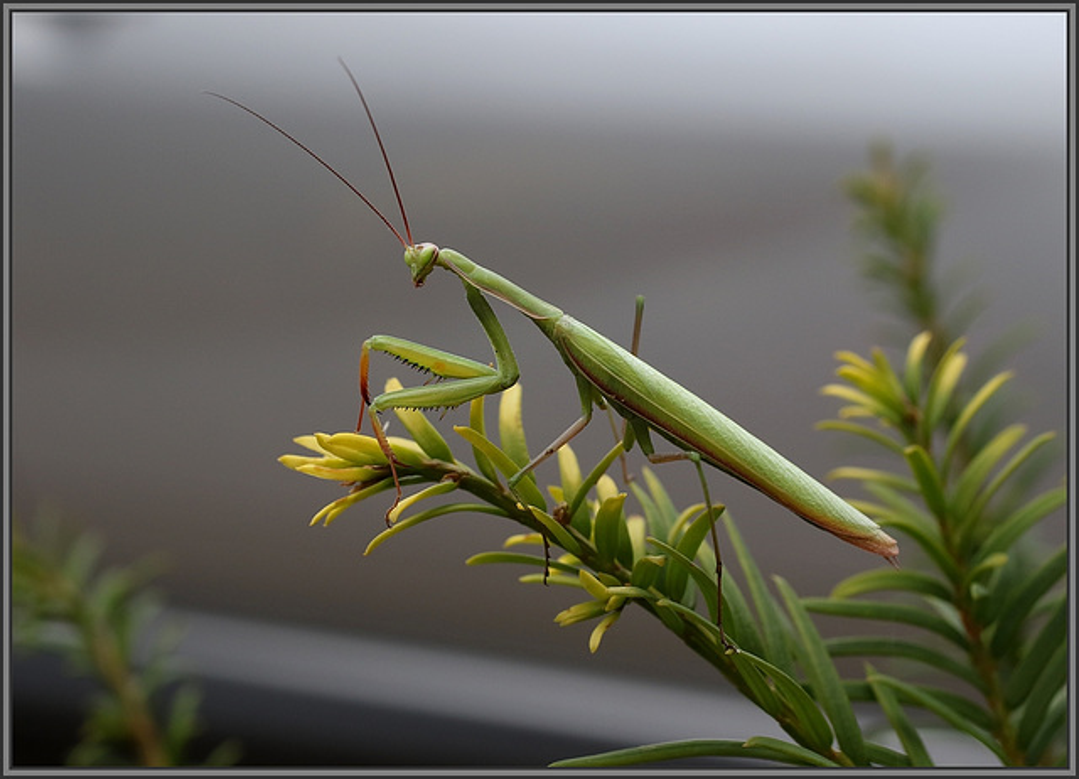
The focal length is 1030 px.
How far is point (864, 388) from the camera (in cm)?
15.5
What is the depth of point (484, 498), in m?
0.124
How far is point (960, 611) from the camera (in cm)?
14.4
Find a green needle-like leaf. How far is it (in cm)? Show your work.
Location: (676, 752)
Opposite edges: (552, 766), (832, 762)
Apparent size = √((832 - 552)² + (766 - 762)²) = 280 px
Physical size ≈ 3.1 cm
Distance = focal length × physical size / apparent size = 1030 × 3.1 / 280 = 11.4 cm
